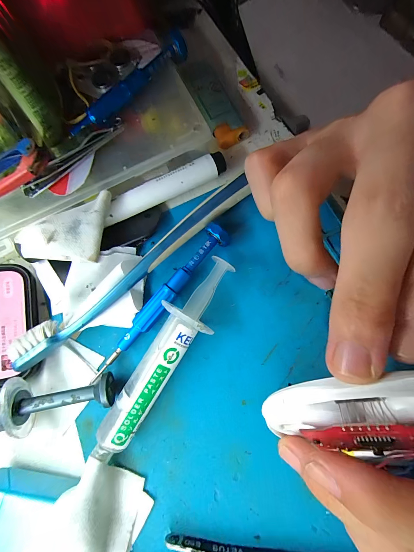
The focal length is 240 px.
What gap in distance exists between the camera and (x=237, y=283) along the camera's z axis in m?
0.146

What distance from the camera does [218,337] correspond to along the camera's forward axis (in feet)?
0.461

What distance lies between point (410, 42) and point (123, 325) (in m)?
1.873

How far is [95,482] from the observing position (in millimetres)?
115

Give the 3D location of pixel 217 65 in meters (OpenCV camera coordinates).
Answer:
(0.009, -0.168, 0.192)

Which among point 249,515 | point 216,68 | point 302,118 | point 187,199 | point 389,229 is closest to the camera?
point 389,229

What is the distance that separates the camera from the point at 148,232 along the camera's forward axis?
16.1 centimetres

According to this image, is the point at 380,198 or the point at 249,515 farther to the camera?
the point at 249,515

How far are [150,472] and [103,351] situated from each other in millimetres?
70

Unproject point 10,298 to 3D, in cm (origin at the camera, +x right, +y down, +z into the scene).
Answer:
(-12.0, 1.4, 14.8)

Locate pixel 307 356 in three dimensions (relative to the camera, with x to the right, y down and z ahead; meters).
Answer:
(0.056, 0.044, 0.132)

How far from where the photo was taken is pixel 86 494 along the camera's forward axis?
112mm

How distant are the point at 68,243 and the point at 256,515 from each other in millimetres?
173

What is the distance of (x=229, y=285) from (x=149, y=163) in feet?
0.291

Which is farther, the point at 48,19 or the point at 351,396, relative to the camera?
the point at 48,19

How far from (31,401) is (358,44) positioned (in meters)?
2.453

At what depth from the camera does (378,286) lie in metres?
0.071

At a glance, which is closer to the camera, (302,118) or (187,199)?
(187,199)

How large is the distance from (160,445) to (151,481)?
17 mm

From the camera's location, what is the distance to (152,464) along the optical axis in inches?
5.09

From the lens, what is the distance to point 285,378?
0.131m

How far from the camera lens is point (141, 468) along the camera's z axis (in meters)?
0.129

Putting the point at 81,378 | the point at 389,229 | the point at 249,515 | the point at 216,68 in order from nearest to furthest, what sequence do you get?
the point at 389,229
the point at 249,515
the point at 81,378
the point at 216,68
